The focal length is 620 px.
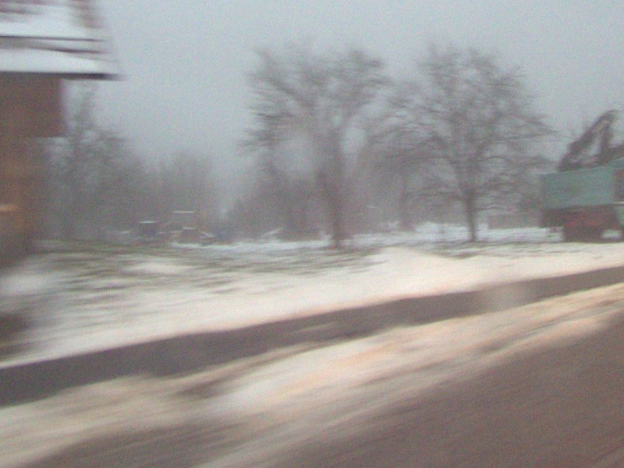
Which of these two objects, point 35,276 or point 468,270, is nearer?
point 35,276

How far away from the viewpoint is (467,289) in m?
8.61

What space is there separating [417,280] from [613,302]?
2.66 m

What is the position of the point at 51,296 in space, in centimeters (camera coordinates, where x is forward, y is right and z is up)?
(716, -295, -66)

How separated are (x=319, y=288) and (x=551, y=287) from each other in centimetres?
337

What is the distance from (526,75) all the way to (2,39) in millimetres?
15887

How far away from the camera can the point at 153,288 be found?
739 centimetres

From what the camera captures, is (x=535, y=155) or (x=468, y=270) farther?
(x=535, y=155)

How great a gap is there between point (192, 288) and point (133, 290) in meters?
0.73

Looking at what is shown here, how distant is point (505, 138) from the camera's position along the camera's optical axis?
17.6 m

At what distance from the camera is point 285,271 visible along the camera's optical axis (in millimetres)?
9141

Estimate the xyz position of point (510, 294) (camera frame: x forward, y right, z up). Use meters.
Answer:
(8.21, 2.63, -0.76)

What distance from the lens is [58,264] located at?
843cm

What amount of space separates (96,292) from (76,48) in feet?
13.1

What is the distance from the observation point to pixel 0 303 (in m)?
6.68

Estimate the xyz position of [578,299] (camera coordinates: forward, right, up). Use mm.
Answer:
(8313, 3583, -839)

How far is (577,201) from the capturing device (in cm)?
1739

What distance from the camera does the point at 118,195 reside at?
4213cm

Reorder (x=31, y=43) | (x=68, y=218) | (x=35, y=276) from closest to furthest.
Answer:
(x=35, y=276)
(x=31, y=43)
(x=68, y=218)

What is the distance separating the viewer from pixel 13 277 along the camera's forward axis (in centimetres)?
774

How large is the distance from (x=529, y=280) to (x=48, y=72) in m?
7.58

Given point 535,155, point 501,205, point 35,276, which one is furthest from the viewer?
point 501,205

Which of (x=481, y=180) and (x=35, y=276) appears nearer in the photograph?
(x=35, y=276)
